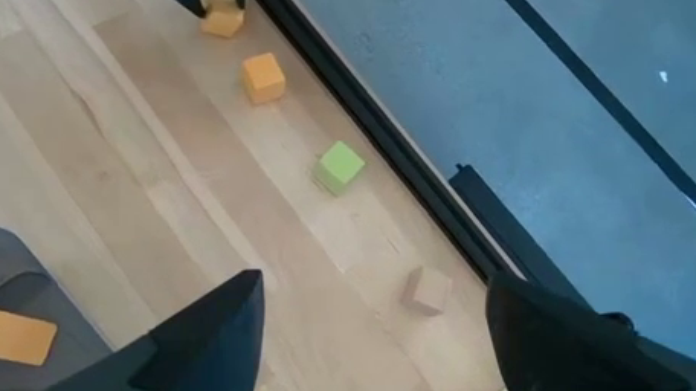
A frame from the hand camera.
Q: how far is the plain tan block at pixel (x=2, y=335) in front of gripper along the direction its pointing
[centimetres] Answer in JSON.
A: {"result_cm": 19.2}
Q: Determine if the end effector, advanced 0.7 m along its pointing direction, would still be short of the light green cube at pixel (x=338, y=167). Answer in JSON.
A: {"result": false}
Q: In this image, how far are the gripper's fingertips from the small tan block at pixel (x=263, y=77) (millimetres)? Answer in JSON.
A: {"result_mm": 363}
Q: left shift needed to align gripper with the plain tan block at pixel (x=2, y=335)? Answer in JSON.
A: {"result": true}
